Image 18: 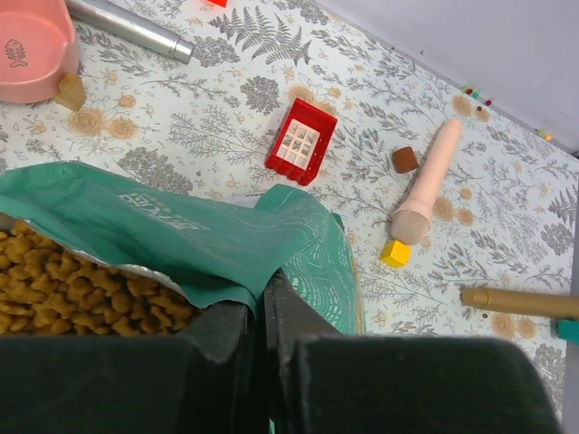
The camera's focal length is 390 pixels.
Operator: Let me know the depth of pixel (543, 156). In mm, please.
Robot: 703 mm
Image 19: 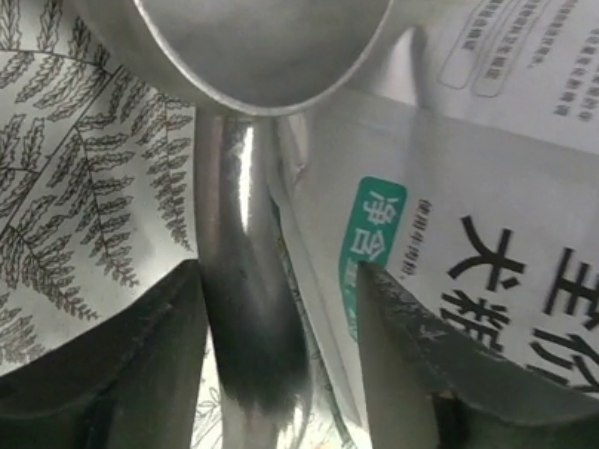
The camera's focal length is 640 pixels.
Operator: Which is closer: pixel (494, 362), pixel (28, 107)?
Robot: pixel (494, 362)
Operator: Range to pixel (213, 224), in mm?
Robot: 137 mm
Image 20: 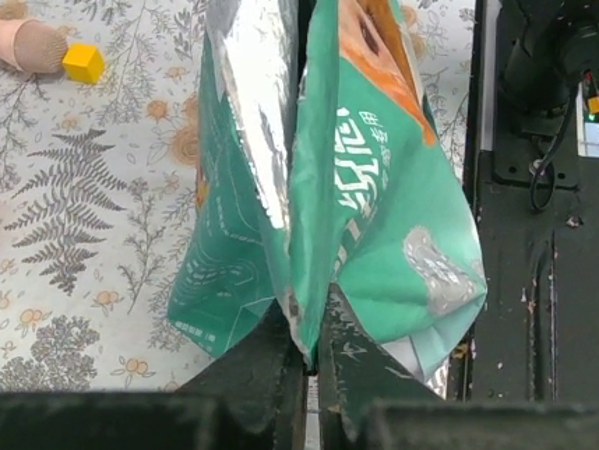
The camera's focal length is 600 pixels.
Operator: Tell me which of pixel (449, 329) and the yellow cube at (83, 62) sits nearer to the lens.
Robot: pixel (449, 329)
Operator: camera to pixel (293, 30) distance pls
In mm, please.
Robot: 121 mm
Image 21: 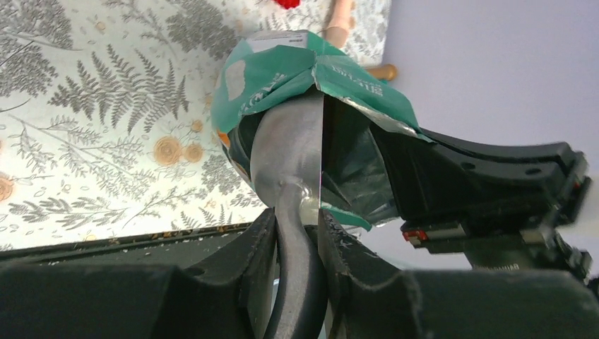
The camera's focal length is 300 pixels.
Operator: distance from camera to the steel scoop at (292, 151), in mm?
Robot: 155 mm
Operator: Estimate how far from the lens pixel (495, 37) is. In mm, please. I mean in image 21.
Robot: 775 mm
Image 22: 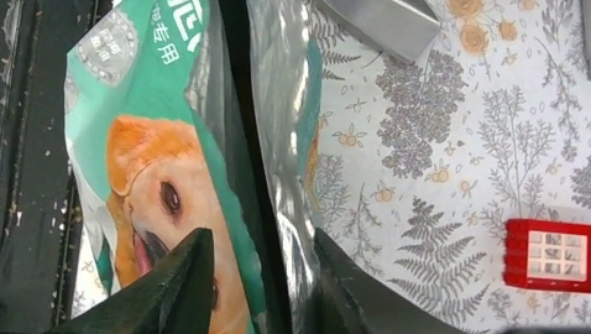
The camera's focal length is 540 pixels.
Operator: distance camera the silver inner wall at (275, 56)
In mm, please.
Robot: 127 mm
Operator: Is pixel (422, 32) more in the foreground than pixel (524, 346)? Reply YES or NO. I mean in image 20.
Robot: NO
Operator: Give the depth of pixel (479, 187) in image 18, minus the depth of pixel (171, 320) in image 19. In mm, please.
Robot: 523 mm
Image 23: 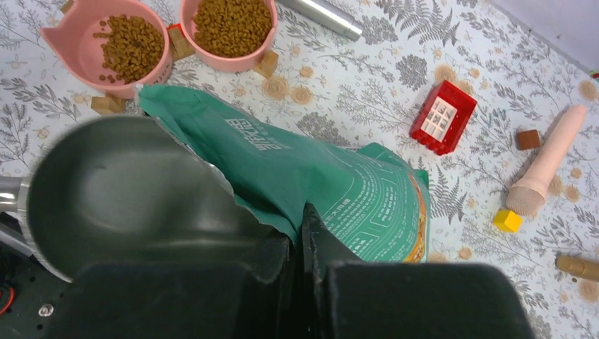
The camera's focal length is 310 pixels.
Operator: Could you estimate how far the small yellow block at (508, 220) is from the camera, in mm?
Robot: 468 mm
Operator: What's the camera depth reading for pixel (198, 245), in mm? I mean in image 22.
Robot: 126 mm
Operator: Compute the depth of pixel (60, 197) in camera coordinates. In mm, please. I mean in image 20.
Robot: 521 mm
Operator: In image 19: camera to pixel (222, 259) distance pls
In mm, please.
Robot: 137 mm
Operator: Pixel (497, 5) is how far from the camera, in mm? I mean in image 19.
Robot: 159 mm
